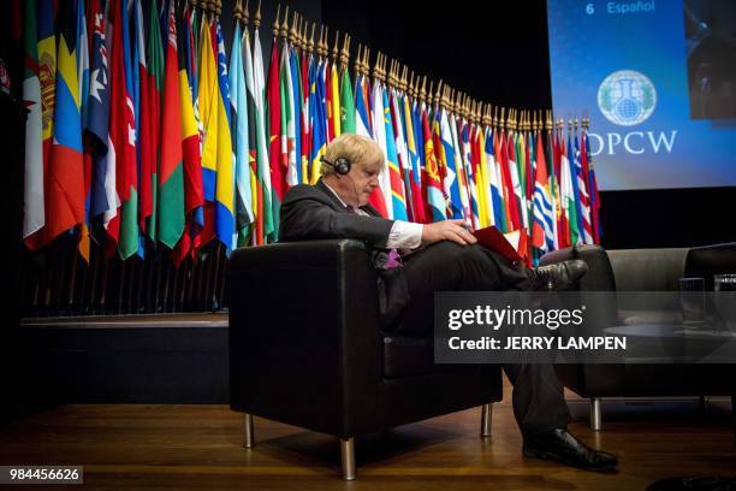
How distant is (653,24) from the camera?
5102 mm

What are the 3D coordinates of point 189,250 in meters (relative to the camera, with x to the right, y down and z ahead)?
(-0.95, 0.03, 3.02)

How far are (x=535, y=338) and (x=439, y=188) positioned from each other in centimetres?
297

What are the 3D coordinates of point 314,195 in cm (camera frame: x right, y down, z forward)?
(-16, -15, 168)

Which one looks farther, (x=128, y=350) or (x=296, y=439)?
(x=128, y=350)

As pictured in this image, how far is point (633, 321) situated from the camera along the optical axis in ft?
6.65

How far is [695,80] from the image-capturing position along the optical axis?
16.5ft

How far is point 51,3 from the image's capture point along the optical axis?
2.58m

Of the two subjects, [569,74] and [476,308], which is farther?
[569,74]

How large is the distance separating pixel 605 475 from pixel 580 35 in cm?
478

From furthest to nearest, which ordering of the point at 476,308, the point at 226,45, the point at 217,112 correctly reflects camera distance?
the point at 226,45 > the point at 217,112 > the point at 476,308

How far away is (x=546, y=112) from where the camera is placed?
5.41 metres

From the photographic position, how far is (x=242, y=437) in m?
1.91

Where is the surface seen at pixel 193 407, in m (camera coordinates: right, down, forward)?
(-0.76, 0.70, 2.46)

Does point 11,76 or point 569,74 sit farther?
point 569,74

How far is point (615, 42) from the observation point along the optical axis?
5.16 metres

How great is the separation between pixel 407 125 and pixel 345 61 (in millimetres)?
746

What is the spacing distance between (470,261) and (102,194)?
191 centimetres

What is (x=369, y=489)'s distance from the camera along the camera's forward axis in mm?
1342

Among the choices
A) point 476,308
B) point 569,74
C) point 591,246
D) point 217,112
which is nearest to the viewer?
point 476,308

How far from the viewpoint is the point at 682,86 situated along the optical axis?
507cm

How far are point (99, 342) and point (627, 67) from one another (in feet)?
16.0

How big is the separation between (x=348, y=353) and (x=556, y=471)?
613 mm
